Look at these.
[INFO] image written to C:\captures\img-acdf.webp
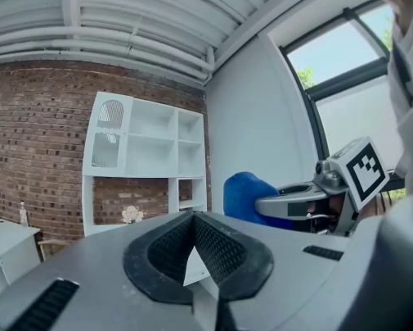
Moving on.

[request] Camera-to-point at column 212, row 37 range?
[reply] About 109.3cm from the camera.
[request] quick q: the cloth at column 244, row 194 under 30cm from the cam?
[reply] yep
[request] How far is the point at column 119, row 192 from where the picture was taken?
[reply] It's 96.0cm away.
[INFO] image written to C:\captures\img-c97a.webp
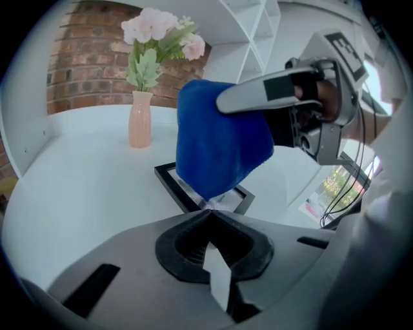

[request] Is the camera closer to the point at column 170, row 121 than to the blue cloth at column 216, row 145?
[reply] nope
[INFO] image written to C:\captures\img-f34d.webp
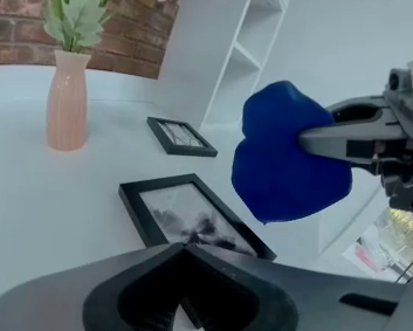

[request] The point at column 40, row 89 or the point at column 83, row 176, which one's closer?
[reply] The point at column 83, row 176 is closer to the camera.
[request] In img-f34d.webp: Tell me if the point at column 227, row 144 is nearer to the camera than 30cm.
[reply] nope
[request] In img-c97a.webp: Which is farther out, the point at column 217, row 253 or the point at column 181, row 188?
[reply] That's the point at column 181, row 188.
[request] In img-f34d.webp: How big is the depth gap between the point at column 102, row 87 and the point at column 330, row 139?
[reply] Depth difference is 25.5cm.
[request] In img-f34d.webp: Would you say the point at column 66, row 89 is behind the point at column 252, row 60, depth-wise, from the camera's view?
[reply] nope
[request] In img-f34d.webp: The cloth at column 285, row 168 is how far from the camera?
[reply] 20.0cm from the camera.
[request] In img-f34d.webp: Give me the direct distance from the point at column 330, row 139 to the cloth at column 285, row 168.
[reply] roughly 5.9cm
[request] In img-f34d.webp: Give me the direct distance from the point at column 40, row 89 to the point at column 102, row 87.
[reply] roughly 16.6cm
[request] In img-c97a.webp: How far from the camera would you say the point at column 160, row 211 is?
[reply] Its depth is about 11.3cm.
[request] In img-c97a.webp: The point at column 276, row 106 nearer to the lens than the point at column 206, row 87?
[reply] yep
